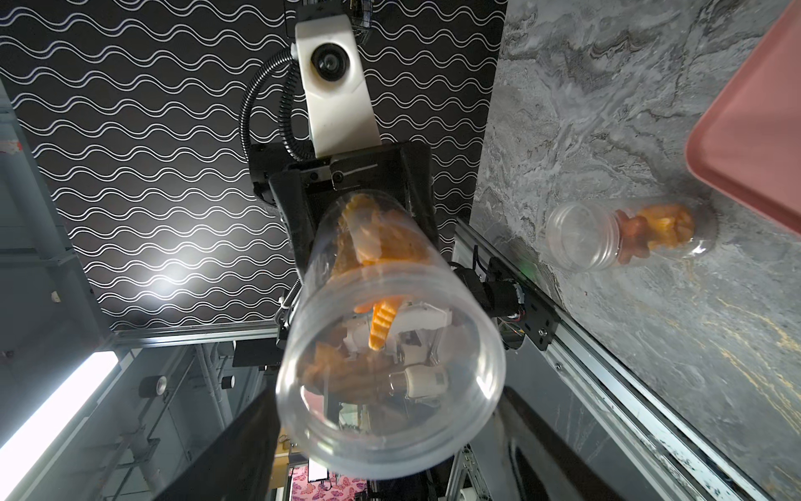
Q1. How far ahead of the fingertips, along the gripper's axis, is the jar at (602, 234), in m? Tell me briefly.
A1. Roughly 0.152 metres.

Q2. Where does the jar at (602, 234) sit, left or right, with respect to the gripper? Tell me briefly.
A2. Right.

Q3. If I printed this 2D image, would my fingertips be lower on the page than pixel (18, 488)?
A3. No.

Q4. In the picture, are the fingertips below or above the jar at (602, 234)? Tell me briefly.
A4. In the picture, the fingertips are below the jar at (602, 234).

